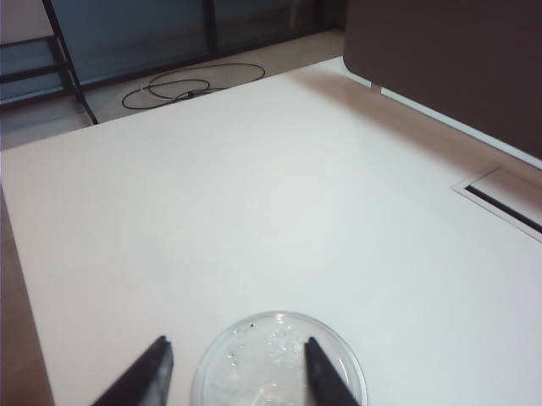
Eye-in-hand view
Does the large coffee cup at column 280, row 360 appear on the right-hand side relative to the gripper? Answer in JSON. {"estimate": true}
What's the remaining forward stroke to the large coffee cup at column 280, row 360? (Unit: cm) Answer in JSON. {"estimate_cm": 7.8}
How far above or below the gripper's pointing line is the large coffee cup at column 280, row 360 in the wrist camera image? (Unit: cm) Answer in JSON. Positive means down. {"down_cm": 11.0}
